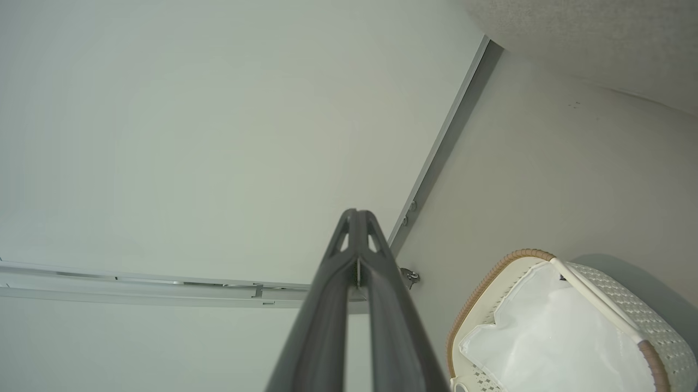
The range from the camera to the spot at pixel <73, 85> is fifty-two centimetres.
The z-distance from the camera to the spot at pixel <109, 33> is forty-nine centimetres.
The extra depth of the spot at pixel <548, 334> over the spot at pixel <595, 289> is fourteen centimetres.
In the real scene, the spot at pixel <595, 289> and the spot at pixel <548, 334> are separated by twenty centimetres, point to point.
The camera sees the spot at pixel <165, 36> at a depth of fifty-two centimetres.
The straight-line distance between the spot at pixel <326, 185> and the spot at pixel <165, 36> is forty-nine centimetres.
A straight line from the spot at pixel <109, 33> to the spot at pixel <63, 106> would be twenty centimetres long.
